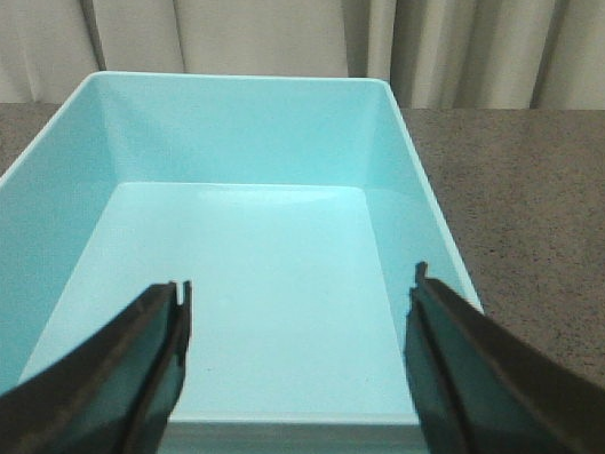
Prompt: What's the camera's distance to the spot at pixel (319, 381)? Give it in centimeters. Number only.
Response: 33.0

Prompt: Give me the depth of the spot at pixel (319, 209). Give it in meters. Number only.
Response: 0.469

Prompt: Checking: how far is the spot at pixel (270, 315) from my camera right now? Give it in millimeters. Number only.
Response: 370

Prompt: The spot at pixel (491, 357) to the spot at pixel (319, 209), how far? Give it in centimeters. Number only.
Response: 38.6

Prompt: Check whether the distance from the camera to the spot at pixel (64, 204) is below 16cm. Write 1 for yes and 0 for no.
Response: 0

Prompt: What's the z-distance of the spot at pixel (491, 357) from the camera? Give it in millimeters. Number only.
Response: 84

